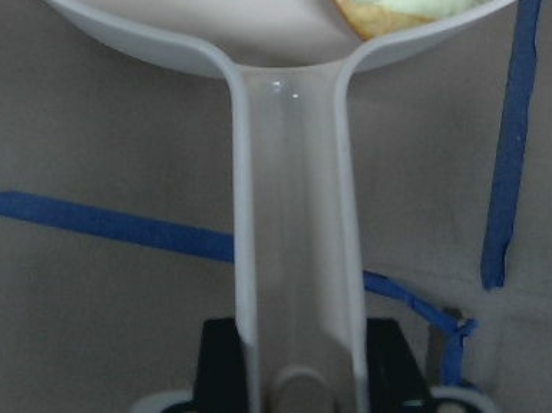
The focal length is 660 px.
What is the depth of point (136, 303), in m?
0.243
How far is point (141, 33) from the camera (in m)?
0.183
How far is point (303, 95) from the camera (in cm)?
17.4
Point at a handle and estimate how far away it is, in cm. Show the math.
Location: (296, 234)
Opposite edges: (236, 271), (360, 264)
Apparent size = sqrt((360 - 236)^2 + (271 - 264)^2) = 124 px
True size ≈ 3.0 cm
Depth = focal length * true size / apparent size = 660 * 3.0 / 124 = 16.0 cm
